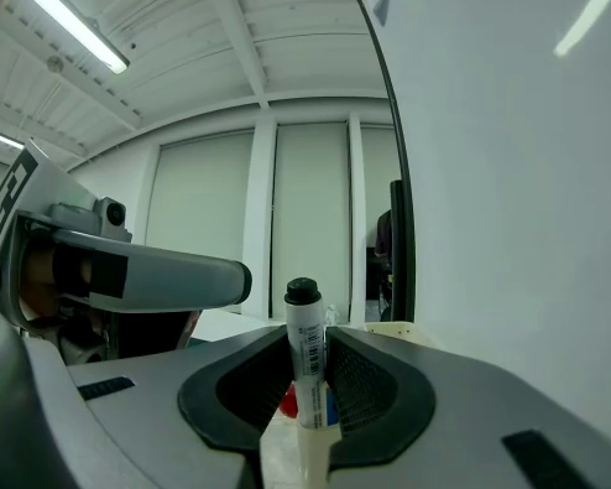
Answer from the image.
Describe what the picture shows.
A gripper with dark fingers holds a white marker upright beside a glossy white surface, with a gray robot arm, tall covered windows and a white ceiling in the background.
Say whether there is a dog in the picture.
No, there isn't.
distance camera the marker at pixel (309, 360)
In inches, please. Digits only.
3.5
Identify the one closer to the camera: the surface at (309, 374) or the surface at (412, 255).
surface at (309, 374)
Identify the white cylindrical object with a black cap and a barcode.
It is a marker.
